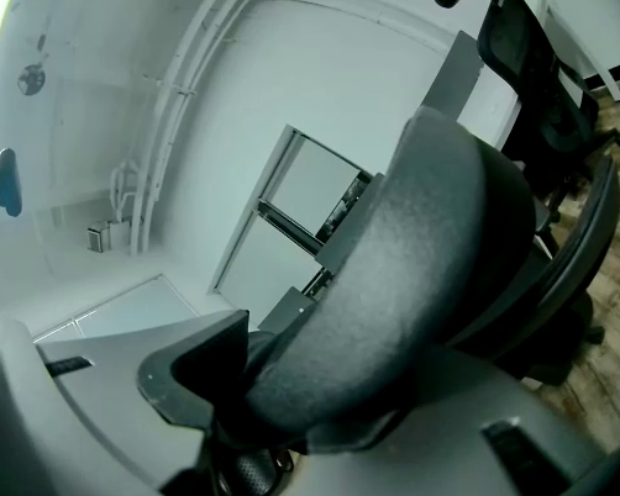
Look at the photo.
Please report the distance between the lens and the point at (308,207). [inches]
61.6
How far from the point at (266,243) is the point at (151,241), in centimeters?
173.6
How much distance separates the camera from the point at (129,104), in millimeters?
1004
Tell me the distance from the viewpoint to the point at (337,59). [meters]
0.929
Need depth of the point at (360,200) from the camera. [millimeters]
1198
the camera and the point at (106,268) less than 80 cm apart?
No
